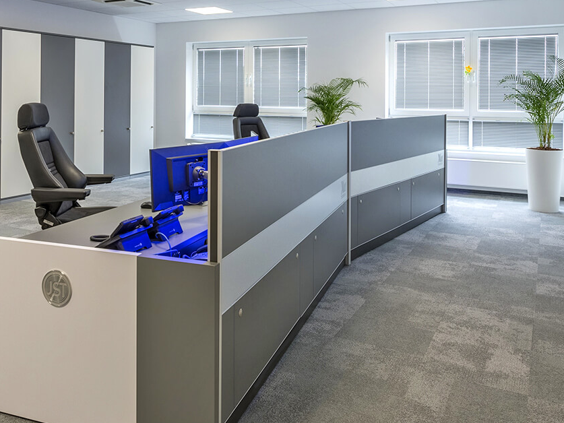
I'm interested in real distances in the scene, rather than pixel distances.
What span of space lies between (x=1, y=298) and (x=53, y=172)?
199 cm

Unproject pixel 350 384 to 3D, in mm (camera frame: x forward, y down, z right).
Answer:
(2406, 740, 293)

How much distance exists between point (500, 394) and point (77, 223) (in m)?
1.97

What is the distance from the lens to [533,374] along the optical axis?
96.8 inches

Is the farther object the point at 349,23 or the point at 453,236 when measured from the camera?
the point at 349,23

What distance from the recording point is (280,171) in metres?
2.49

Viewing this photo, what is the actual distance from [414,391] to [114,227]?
1480 millimetres

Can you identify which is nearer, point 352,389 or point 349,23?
point 352,389

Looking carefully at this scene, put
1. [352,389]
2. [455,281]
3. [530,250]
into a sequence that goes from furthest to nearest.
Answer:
[530,250]
[455,281]
[352,389]

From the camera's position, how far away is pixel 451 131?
24.6 ft

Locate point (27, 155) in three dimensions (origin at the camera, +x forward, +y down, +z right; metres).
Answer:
(3.76, -0.37, -1.65)

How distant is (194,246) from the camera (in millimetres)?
2394

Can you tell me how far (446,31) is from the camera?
282 inches

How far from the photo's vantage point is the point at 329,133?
11.3 feet

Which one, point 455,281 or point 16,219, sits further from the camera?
point 16,219

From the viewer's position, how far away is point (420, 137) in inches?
209

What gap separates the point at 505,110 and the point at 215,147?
207 inches

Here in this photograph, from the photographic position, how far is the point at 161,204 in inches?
114

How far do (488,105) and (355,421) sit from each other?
6006 mm

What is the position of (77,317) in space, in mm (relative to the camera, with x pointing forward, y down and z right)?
(2032, 371, -713)

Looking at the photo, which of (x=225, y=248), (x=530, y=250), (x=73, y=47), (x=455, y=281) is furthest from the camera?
(x=73, y=47)

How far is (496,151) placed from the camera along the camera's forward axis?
284 inches

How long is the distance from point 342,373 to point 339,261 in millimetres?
1455
